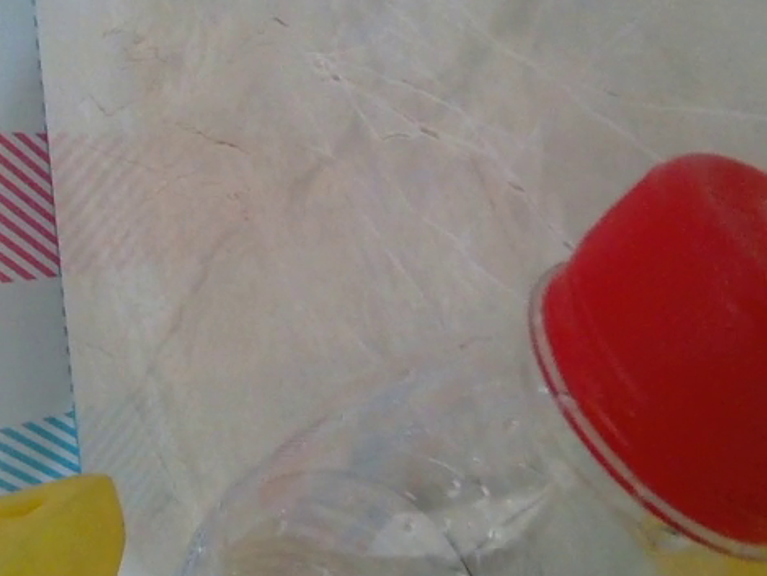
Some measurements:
Prompt: Give the horizontal direction the bottle near x=764, y=310 has to move in to be centred in the image.
A. left B. right
Response: A

Prompt: Looking at the picture, are the fingertips to the right or to the left of the red cap near x=725, y=325?
A. right B. left
Response: B

